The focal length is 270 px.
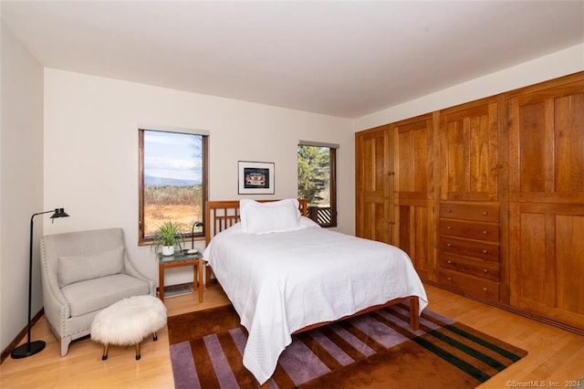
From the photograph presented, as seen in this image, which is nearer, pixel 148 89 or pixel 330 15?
pixel 330 15

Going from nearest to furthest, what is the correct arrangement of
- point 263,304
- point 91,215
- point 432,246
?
point 263,304 → point 91,215 → point 432,246

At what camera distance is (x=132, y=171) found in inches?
127

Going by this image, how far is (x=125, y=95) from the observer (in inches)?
125

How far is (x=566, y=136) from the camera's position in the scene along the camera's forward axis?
2461mm

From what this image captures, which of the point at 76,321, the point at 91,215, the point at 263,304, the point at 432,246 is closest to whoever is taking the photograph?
the point at 263,304

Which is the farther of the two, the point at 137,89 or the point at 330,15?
the point at 137,89

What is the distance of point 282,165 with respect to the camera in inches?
167

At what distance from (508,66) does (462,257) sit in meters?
2.16

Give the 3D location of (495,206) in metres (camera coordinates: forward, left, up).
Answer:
(2.94, -2.23, -0.13)

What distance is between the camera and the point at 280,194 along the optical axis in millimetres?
4230

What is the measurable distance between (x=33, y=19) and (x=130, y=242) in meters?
2.25

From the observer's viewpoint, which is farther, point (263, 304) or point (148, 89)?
point (148, 89)

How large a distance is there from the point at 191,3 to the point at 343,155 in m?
3.47

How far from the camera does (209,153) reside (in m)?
3.68

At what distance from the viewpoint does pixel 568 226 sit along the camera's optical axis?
8.01 ft

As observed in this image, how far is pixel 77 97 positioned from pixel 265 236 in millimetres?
2567

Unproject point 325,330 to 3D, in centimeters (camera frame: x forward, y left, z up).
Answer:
(245, -30, -124)

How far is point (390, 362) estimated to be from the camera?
197 cm

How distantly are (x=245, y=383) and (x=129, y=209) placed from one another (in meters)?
2.43

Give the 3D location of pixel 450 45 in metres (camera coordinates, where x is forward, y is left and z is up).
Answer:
(2.40, -1.41, 1.33)

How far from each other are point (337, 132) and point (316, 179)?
0.91 metres

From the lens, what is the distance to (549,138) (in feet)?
8.36
